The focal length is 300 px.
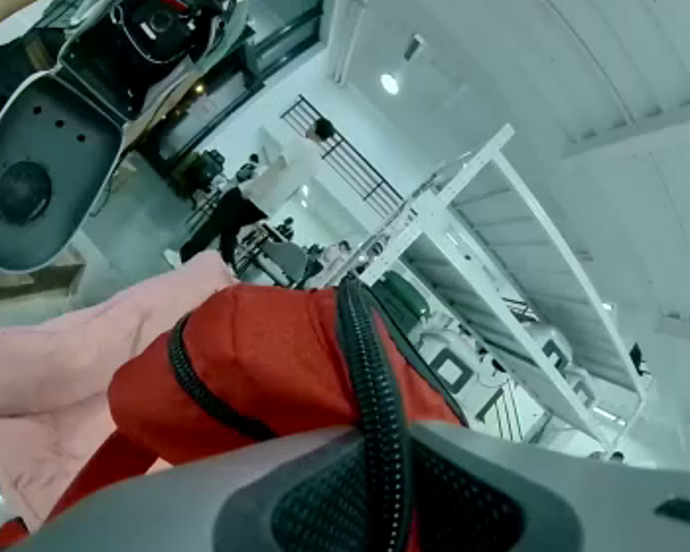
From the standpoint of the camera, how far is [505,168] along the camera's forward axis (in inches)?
39.32

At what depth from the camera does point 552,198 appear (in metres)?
2.125

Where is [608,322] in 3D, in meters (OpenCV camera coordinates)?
(1.313, 0.242, 1.151)

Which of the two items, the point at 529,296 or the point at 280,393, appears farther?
the point at 529,296

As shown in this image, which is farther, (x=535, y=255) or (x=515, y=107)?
(x=515, y=107)

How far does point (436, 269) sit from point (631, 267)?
2.052 metres

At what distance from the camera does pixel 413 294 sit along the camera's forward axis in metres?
1.171

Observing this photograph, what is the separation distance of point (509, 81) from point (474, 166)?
1279 millimetres

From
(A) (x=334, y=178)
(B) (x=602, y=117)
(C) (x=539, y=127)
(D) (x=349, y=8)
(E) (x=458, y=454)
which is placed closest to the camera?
(E) (x=458, y=454)

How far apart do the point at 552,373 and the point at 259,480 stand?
4.788 feet

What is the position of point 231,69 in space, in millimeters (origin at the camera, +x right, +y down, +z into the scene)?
(-2040, -3533, 4452)

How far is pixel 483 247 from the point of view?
1.653 meters

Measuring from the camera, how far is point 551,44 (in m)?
1.177

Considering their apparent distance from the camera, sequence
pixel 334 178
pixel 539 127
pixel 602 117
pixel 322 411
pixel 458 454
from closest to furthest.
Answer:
pixel 458 454
pixel 322 411
pixel 602 117
pixel 539 127
pixel 334 178

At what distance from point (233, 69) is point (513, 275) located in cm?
547.5

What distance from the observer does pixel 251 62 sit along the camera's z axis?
14.219 ft

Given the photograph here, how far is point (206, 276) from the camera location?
89.7 centimetres

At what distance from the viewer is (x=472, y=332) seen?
1652 mm

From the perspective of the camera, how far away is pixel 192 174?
181.72 inches

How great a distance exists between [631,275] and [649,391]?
112.6cm

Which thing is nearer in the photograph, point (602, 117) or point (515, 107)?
point (602, 117)

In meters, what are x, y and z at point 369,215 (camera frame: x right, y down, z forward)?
(0.518, -1.299, 6.297)

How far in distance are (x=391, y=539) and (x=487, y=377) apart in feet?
6.898
